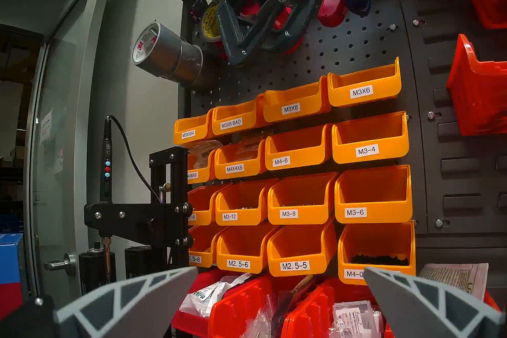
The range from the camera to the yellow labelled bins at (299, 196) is 403 mm.
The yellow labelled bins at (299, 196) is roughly 97 mm across.
